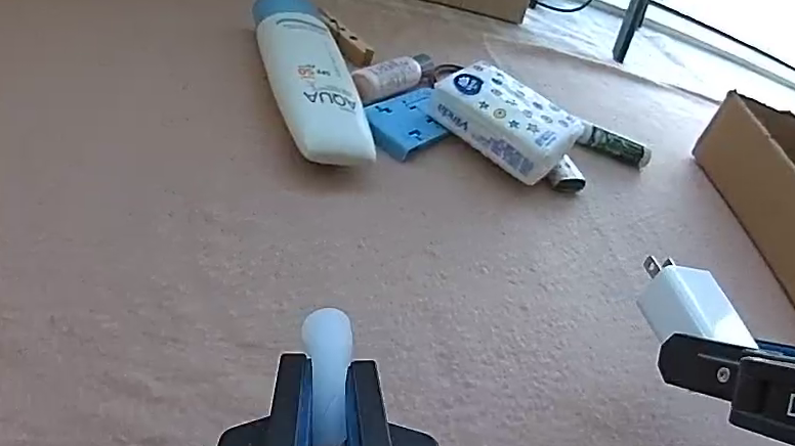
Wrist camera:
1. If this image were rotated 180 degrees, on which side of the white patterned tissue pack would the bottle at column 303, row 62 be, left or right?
Right.
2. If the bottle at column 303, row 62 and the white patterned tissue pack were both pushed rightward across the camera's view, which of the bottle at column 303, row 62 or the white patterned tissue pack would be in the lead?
The white patterned tissue pack.
